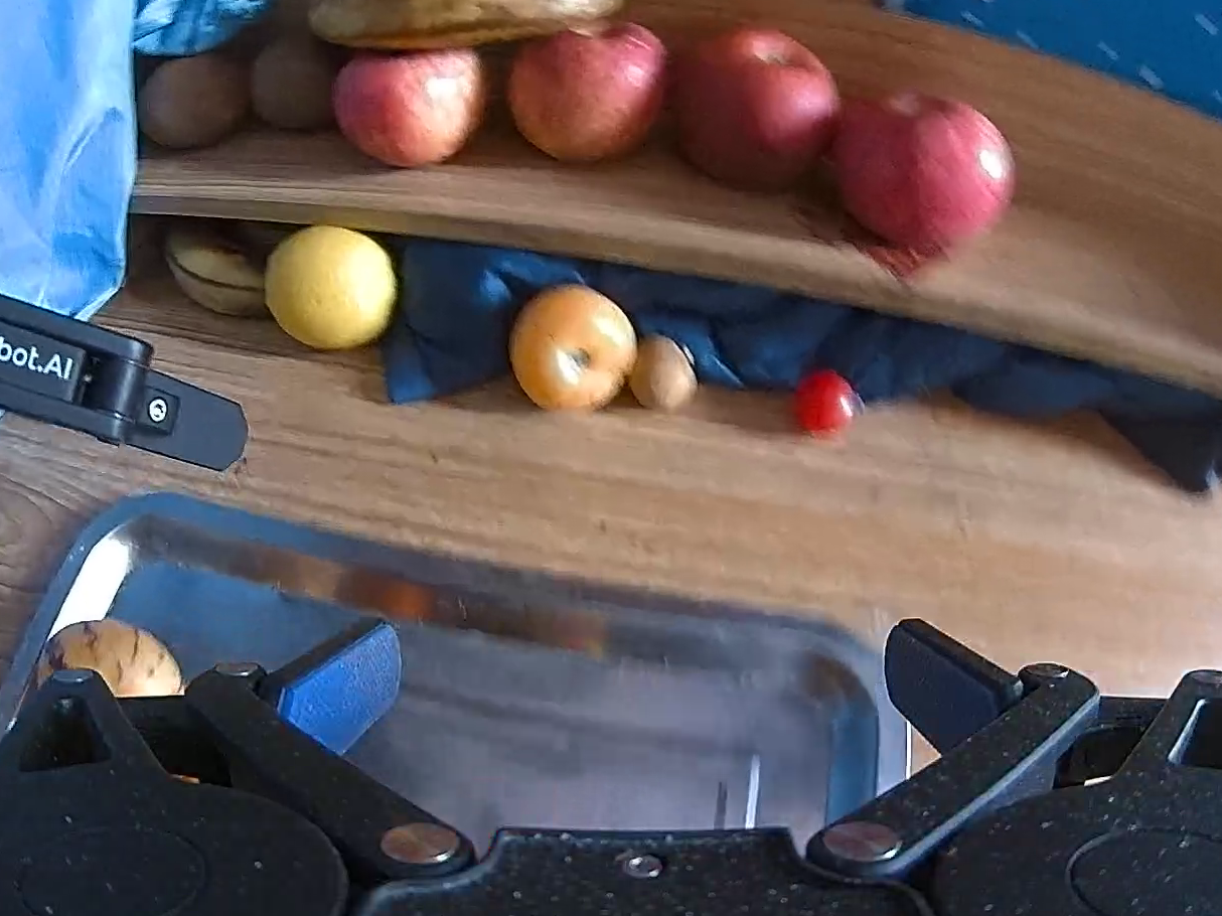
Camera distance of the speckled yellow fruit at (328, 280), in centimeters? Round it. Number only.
29
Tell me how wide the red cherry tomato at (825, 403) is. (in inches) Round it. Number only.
1
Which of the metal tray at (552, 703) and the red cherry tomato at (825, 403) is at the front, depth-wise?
metal tray
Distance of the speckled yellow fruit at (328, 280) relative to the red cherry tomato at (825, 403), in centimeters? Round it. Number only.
21
